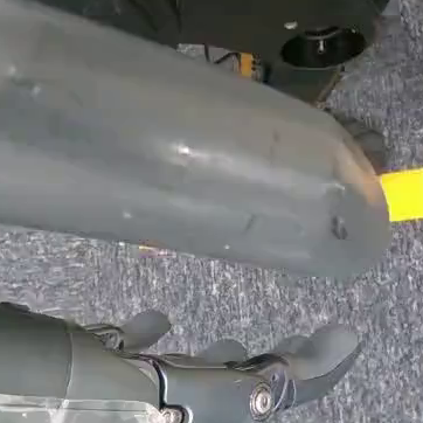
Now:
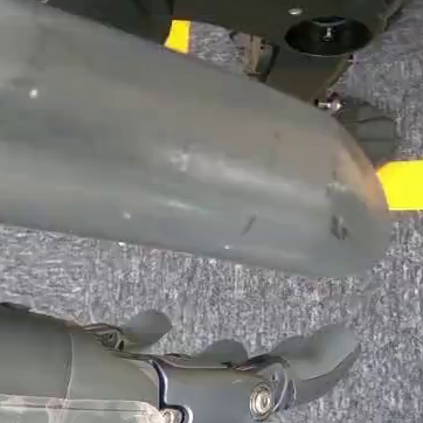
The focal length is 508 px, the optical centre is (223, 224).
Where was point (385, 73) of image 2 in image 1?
[366, 88]
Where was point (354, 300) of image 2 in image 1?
[363, 316]
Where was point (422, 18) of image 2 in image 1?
[396, 33]
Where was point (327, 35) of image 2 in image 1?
[320, 48]
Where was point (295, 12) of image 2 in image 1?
[290, 26]
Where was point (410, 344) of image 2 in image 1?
out of view
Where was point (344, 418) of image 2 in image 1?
out of view
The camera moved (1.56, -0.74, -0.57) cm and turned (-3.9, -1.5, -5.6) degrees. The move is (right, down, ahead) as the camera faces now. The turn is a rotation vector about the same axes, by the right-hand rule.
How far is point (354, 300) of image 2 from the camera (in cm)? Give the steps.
In image 1: (363, 316)
Lens distortion: small
Without the rotation = (363, 316) rotated by (3.9, 1.5, 5.6) degrees = (368, 295)
Disparity in x = 368 - 354 = 14 px
Pixels from centre = 368 - 223 = 145 px
Depth = (focal length * move right - pixels from centre * move ahead) / disparity = (508 * 1.56 - 145 * (-0.57)) / 14 = (792.48 - (-82.65)) / 14 = 875.13 / 14 = 62.5 cm
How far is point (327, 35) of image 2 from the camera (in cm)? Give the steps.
In image 1: (320, 48)
Lens distortion: small
Without the rotation = (320, 48) rotated by (3.9, 1.5, 5.6) degrees = (356, 19)
Disparity in x = 356 - 327 = 29 px
Pixels from centre = 356 - 223 = 133 px
Depth = (focal length * move right - pixels from centre * move ahead) / disparity = (508 * 1.56 - 133 * (-0.57)) / 29 = (792.48 - (-75.81)) / 29 = 868.29 / 29 = 29.9 cm
